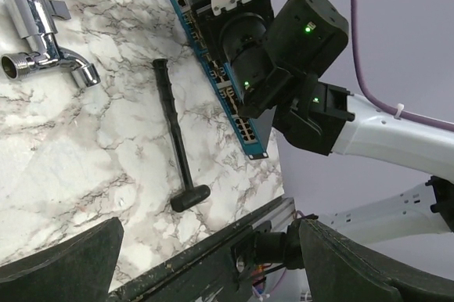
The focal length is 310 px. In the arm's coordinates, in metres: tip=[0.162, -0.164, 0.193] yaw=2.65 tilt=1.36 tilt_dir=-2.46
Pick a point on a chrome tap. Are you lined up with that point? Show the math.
Chrome tap: pixel (31, 12)
Spot straight below the gripper: (9, 240)
Error right in the image ≈ -0.027 m (measured parallel to the ground, though from here the point appears right of the landing spot)
Error up in the image ≈ 0.176 m
Image right, in the arm's axes = (cos(yaw), sin(yaw)) = (cos(2.65), sin(2.65)) = (-0.882, 0.472)
Image up, in the arm's axes = (-sin(yaw), cos(yaw)) = (-0.472, -0.882)
Move = error right × image right + error up × image up = -0.027 × (-0.882, 0.472) + 0.176 × (-0.472, -0.882) = (-0.059, -0.168) m
Target = tip + move = (0.162, -0.164) + (-0.059, -0.168) = (0.103, -0.332) m
Length of the move = √((-0.059)² + (-0.168)²) = 0.178 m
Lined up (within 0.02 m)? 0.178 ≥ 0.02, so no
